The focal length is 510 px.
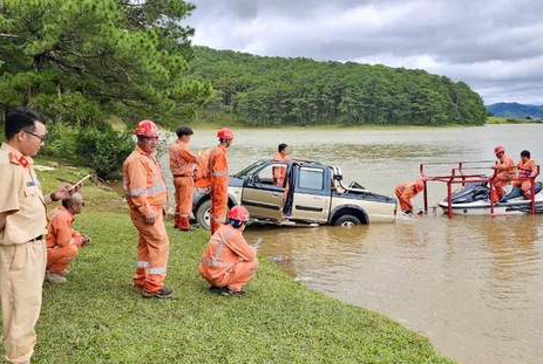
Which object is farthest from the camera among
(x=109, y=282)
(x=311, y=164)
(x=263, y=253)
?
(x=311, y=164)

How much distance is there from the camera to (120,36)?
52.3 feet

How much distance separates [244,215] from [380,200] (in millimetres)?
8111

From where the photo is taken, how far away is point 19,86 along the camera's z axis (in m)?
18.6

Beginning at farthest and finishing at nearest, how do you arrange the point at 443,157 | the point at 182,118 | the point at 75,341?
the point at 443,157
the point at 182,118
the point at 75,341

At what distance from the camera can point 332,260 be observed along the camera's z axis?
10160mm

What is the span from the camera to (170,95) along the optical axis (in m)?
19.1

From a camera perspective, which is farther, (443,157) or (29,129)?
(443,157)

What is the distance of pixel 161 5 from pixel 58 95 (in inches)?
209

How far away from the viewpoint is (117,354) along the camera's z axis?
176 inches

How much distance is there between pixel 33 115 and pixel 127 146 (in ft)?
62.8

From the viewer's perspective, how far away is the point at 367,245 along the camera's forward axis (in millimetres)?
11530

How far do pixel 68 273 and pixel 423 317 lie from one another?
4.78 metres

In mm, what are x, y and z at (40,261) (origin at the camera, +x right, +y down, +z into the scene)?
(-1580, 547, 3622)

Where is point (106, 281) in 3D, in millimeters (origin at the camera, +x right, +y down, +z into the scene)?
(-2048, 1240, 6521)

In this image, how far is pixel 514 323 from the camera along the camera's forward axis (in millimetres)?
6941

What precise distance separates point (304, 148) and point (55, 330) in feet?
152

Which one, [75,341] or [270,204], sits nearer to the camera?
[75,341]

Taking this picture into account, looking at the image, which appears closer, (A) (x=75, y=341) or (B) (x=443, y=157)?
(A) (x=75, y=341)

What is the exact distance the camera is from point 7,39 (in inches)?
889

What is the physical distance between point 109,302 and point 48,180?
10399 mm

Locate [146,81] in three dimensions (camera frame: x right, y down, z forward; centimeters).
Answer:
(-423, -341, 1763)

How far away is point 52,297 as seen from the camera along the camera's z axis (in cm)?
573
